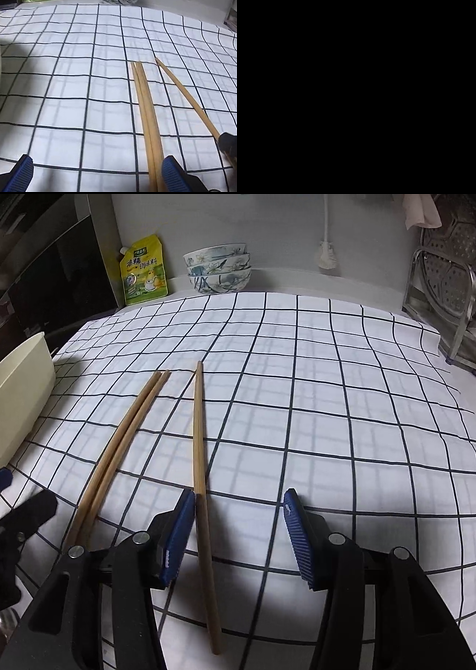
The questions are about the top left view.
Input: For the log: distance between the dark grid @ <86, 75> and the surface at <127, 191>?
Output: 140mm
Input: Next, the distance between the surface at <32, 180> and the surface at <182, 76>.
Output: 223mm
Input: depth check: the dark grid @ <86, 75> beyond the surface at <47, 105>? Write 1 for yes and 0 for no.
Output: 1
